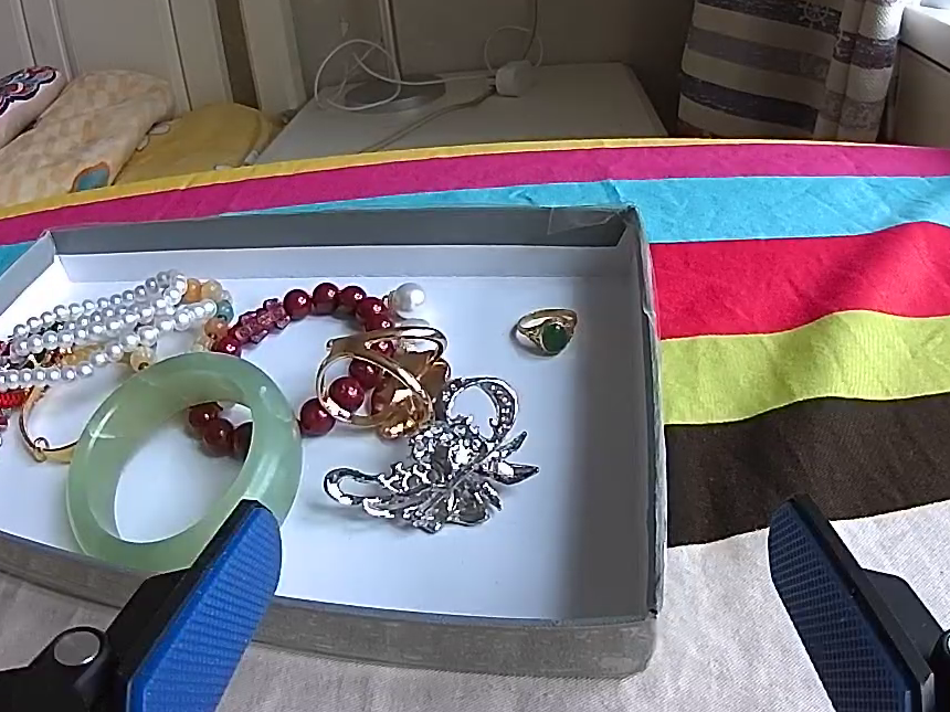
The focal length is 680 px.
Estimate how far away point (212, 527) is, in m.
0.158
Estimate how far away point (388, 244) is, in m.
0.280
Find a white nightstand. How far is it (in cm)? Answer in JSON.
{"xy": [574, 99], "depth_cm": 90.5}
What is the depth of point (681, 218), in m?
0.321
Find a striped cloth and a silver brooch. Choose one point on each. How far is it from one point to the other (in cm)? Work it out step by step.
Striped cloth: at (911, 339), depth: about 23.7 cm
Silver brooch: at (457, 468), depth: about 18.8 cm
Difference in the image plane: about 17.4 cm
Depth difference = 23.7 - 18.8 = 4.9 cm
Total distance = sqrt(difference in the image plane^2 + depth difference^2) = sqrt(17.4^2 + 4.9^2) = 18.1 cm
